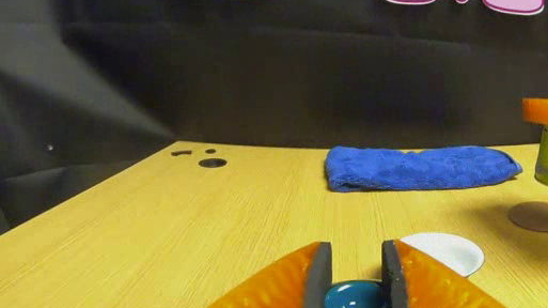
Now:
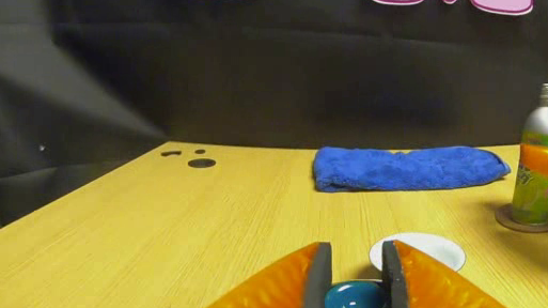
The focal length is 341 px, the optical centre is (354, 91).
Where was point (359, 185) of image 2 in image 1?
[372, 185]
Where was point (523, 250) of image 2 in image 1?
[534, 250]
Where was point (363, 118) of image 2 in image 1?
[375, 117]
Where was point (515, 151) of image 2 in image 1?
[525, 150]
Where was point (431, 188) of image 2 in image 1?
[443, 188]
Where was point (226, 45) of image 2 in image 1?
[238, 44]
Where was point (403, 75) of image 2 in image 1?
[415, 75]
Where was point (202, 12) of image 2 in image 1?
[213, 11]
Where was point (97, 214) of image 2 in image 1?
[108, 215]
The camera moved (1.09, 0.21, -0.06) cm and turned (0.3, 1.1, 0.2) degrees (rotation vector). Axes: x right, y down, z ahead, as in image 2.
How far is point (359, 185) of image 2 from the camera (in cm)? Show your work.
In image 1: (372, 185)
Lens distortion: too large to triangulate
Depth ≈ 51.3 cm
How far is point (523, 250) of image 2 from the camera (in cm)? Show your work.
In image 1: (534, 250)
Lens distortion: too large to triangulate
Depth ≈ 30.6 cm
